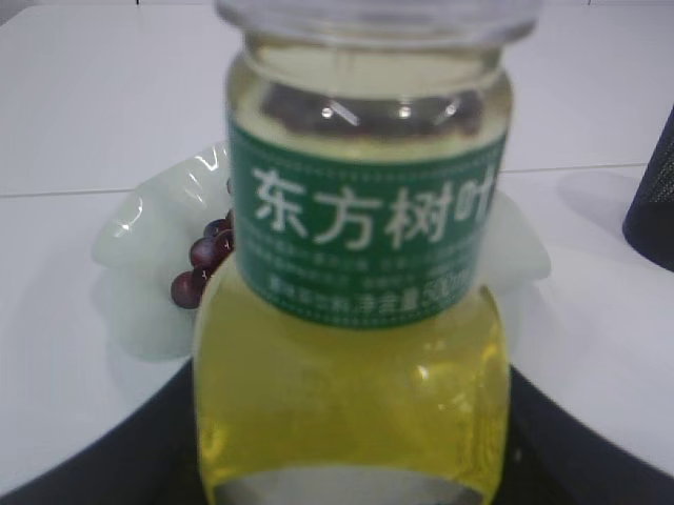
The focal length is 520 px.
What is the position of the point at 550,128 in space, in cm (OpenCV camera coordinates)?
(20.5, -10.3, 50.4)

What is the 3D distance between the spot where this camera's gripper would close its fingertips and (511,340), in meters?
0.186

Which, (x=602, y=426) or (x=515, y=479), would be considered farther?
(x=602, y=426)

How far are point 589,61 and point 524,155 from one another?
30.5 cm

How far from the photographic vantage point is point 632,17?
0.861 meters

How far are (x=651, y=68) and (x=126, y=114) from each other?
62.2 centimetres

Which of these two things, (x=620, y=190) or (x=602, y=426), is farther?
(x=620, y=190)

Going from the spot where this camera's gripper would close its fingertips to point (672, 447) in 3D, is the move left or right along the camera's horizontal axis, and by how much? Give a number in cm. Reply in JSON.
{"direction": "right", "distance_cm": 14.6}

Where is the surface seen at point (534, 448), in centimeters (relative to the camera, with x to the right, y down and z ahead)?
(2.8, 3.1, 7.5)

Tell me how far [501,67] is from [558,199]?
0.944 feet

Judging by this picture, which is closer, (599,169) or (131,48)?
(599,169)

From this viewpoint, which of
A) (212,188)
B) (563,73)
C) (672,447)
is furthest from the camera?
(563,73)

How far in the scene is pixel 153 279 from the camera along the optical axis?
0.866 ft

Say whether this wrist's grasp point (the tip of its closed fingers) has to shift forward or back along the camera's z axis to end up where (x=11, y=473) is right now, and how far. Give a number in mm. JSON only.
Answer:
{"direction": "forward", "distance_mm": 94}

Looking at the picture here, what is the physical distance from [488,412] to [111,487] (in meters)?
0.061

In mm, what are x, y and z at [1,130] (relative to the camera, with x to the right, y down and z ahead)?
(-302, -94, 469)

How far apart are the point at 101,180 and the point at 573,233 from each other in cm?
35.3

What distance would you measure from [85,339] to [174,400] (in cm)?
21.6

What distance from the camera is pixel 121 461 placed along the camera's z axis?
7.1 cm

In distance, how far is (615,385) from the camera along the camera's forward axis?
0.259 metres

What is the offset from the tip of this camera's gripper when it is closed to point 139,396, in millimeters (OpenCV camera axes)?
(-96, 45, 127)

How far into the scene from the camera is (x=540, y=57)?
681mm

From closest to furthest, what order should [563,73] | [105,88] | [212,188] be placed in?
[212,188] < [105,88] < [563,73]

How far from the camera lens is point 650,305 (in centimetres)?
30.6

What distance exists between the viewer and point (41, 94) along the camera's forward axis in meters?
0.539

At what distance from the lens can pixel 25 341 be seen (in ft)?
0.895

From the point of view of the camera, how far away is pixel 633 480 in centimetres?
6.6
